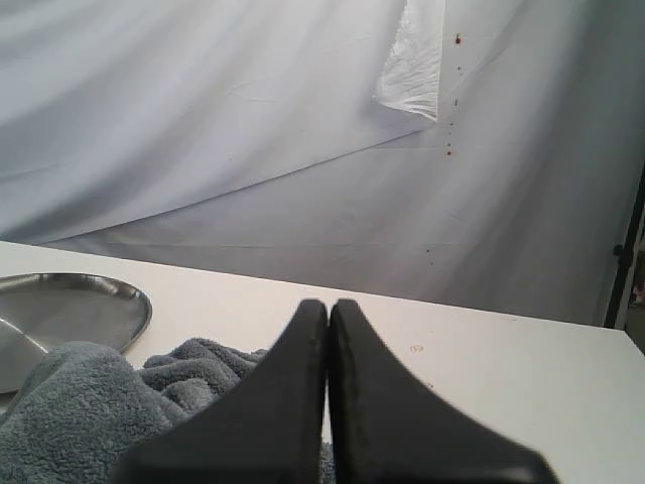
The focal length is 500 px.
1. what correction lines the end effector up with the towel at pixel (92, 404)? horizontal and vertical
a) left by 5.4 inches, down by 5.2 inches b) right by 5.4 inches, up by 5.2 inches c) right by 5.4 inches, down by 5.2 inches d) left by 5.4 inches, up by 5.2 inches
a
